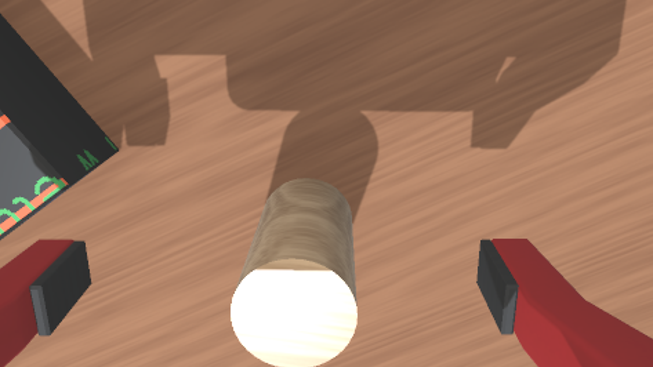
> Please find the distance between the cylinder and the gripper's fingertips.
about 0.7 cm
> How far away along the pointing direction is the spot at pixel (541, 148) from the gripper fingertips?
about 3.8 cm
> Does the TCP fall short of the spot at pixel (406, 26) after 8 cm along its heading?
no
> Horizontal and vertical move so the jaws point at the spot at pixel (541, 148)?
6.5 cm right, then 1.2 cm up
